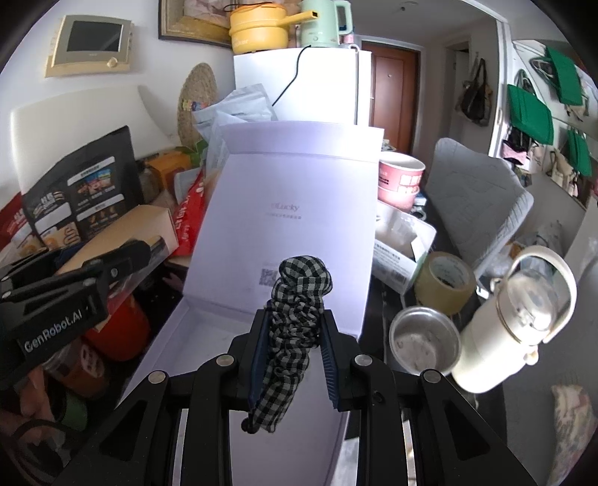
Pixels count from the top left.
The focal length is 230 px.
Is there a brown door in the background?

Yes, there is

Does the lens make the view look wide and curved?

Yes, like a fisheye lens

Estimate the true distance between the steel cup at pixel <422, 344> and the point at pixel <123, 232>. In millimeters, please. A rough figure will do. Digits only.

350

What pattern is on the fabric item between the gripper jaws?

Black-and-white checks

